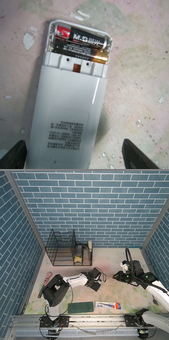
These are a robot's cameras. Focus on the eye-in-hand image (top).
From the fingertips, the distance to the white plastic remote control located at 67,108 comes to 29 mm.
